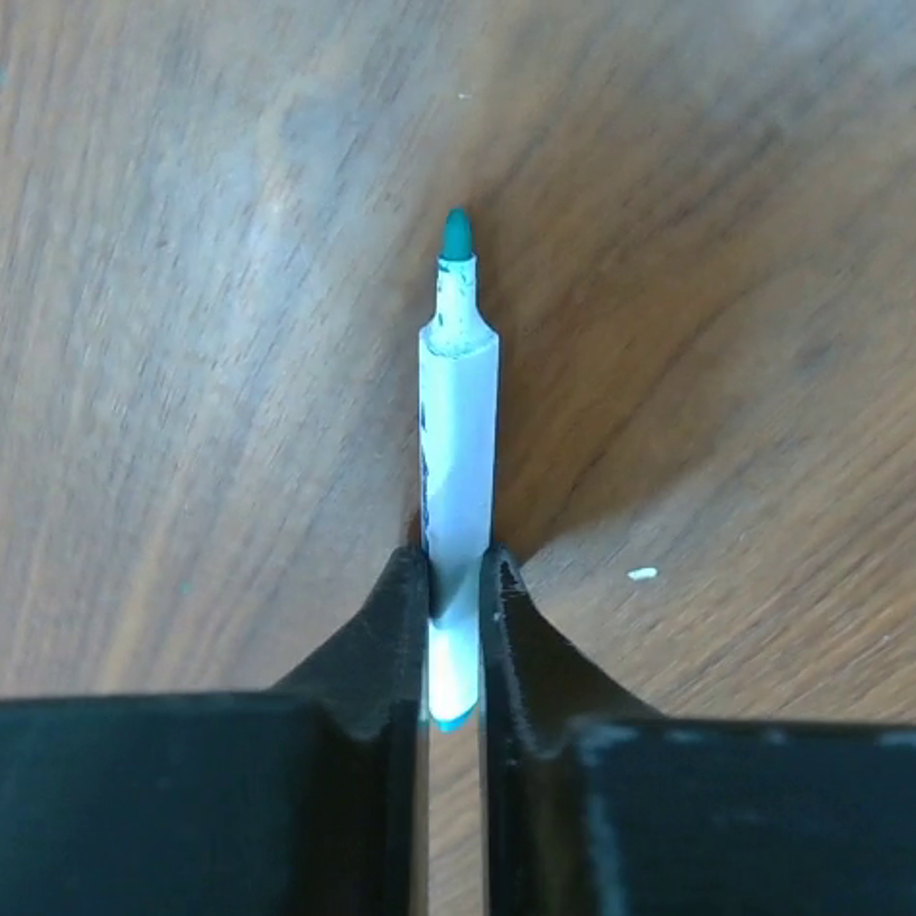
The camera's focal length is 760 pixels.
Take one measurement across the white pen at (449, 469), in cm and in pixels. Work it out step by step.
True size ≈ 1.2 cm
Opposite edges: (422, 469), (493, 469)
Apparent size = 493 - 422 = 71 px
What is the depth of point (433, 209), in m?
0.111
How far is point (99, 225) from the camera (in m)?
0.119
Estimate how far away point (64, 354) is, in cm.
13.4
